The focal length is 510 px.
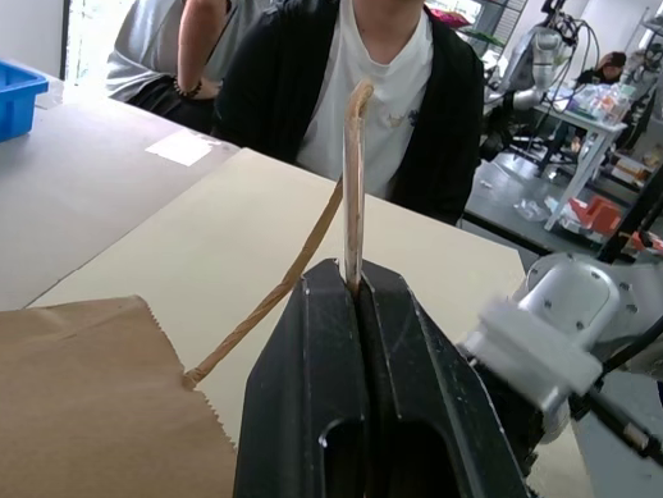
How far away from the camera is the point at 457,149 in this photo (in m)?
0.96

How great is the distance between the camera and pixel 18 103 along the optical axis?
49.7 cm

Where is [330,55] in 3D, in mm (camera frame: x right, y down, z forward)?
(-2, -344, 898)

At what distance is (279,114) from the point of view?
92.6 cm

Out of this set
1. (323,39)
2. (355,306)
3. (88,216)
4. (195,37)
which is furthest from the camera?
(195,37)

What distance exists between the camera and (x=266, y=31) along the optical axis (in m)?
0.89

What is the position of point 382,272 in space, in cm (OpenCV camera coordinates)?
(0.8, 0.4, 8.3)

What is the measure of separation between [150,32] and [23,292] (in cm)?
115.3

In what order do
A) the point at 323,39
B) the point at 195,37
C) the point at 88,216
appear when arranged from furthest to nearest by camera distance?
the point at 195,37 → the point at 323,39 → the point at 88,216

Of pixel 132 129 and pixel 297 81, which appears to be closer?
pixel 132 129

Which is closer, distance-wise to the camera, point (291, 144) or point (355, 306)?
point (355, 306)

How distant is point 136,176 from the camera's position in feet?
1.76

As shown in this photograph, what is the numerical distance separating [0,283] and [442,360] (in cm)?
36.5

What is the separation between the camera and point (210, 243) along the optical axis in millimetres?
465

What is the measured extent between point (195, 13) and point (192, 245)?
89.4 cm

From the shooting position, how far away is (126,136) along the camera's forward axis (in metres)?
0.62

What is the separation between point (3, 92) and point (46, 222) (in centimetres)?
15.6

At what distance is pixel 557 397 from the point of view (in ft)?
0.73

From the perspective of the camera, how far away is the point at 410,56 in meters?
0.91

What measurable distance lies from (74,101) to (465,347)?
2.108 ft

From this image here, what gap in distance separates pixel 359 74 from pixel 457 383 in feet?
2.95

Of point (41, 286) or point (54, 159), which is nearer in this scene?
point (41, 286)

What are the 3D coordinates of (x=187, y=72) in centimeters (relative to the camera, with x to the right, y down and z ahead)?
(-35.4, -43.4, 122.0)
